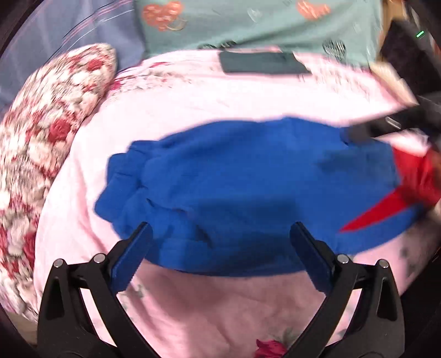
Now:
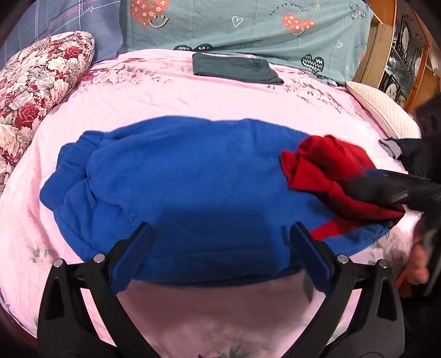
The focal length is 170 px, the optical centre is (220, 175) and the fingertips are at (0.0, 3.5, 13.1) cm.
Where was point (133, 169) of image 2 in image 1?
[189, 175]
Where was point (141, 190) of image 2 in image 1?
[200, 194]
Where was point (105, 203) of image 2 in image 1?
[165, 209]
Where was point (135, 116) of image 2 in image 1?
[176, 121]
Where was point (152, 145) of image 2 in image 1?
[205, 150]
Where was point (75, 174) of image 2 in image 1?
[130, 185]
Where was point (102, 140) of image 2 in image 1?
[152, 149]
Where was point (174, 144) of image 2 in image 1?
[225, 147]
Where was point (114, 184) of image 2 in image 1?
[173, 190]
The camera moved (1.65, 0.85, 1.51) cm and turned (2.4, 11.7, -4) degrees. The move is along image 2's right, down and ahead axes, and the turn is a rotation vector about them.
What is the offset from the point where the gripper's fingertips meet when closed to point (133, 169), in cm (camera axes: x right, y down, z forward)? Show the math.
Match in image 1: (189, 175)
Lens distortion: too large to triangulate
Depth by eye: about 14.6 cm
Right of the camera: about -8.2 cm
Down from the camera: about -0.5 cm
Offset = (right, down, depth) - fingertips = (-8.2, -0.5, 14.6) - (0.0, 3.5, 13.1) = (-8.2, -4.0, 1.5) cm
Would closing now pinch that exact spot? no
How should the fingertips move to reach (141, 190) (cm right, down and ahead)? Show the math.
Match in image 1: (200, 194)
Lens distortion: too large to triangulate
Depth by eye: about 13.8 cm
Right of the camera: about -6.9 cm
Down from the camera: about 1.4 cm
Offset = (right, down, depth) - fingertips = (-6.9, 1.4, 13.8) - (0.0, 3.5, 13.1) = (-6.9, -2.1, 0.7) cm
Would closing now pinch that exact spot? no
